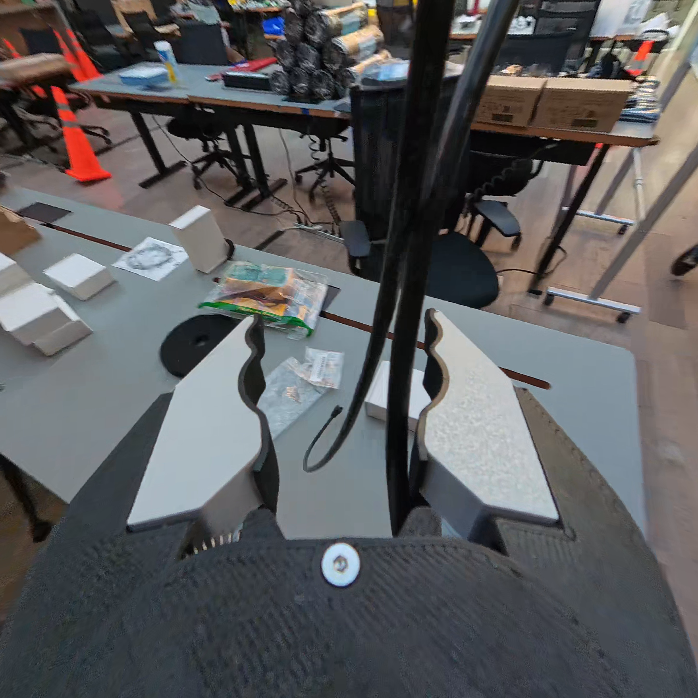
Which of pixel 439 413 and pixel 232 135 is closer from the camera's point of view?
pixel 439 413

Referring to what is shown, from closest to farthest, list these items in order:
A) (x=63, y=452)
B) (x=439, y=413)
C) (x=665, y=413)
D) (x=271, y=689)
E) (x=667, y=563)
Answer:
(x=271, y=689) → (x=439, y=413) → (x=63, y=452) → (x=667, y=563) → (x=665, y=413)

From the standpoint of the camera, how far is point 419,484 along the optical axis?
7.7 cm

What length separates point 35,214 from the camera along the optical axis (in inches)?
50.35

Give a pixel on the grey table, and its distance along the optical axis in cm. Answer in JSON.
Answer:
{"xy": [89, 394], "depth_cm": 71.4}

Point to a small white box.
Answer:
(376, 394)

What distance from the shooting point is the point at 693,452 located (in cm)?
128.5

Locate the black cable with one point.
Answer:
[413,249]

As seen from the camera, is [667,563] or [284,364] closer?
[284,364]

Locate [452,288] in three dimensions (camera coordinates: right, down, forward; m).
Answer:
(0.396, -0.233, 1.211)

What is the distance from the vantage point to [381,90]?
105.5cm

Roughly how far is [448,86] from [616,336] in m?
1.449

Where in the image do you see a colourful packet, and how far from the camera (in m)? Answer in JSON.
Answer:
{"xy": [270, 295], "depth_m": 0.795}

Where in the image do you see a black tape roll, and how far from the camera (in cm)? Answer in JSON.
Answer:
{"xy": [190, 344], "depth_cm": 76.2}

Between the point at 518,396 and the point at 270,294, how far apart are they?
0.761 metres

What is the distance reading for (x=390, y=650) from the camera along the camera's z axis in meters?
0.043

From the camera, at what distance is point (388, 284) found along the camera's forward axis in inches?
4.33

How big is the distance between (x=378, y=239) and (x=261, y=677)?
1.504m

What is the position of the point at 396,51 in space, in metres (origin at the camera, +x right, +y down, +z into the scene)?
(0.426, -2.622, 2.756)

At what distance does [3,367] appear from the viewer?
788mm

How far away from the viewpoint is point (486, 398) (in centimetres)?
8.8

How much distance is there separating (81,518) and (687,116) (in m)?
5.387
